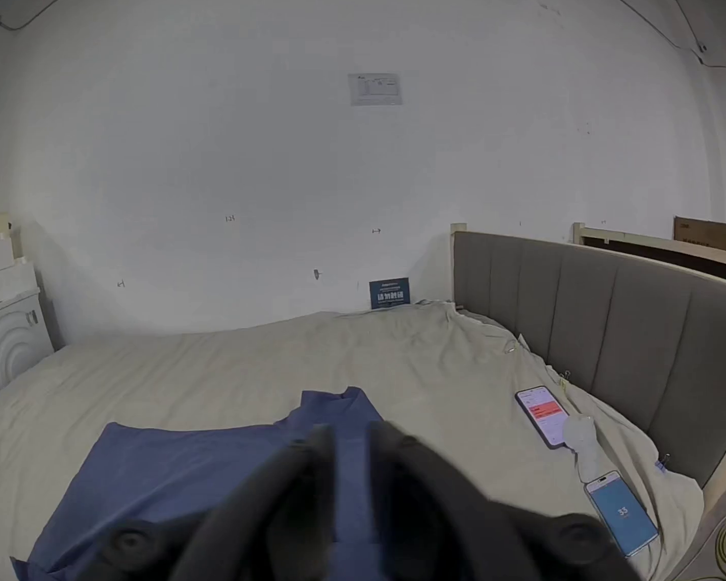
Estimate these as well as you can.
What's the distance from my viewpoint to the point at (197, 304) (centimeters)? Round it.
117 centimeters.
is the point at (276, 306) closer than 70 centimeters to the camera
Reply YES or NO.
NO.
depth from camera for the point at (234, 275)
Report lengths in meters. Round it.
1.17 meters.
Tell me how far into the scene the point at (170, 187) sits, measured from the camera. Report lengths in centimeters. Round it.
104 centimeters.
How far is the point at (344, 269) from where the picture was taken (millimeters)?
1231 millimeters.
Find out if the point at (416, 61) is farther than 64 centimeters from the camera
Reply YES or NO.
YES.
